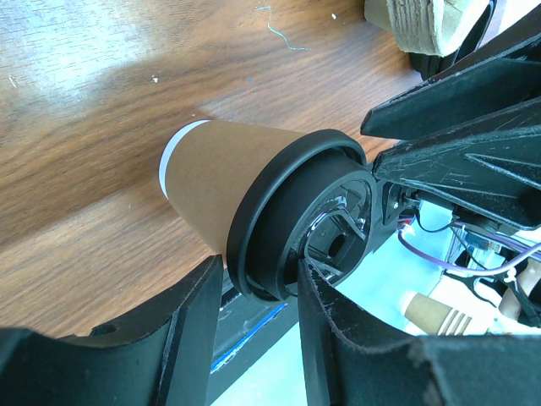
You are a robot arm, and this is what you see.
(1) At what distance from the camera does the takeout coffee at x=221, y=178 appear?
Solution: about 14.7 cm
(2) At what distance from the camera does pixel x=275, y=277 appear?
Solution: about 13.2 cm
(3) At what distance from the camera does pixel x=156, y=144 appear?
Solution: about 18.7 cm
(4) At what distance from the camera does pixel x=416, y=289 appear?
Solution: about 79.8 cm
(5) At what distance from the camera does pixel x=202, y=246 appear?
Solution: about 24.4 cm
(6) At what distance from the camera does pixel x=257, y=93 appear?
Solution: about 22.4 cm
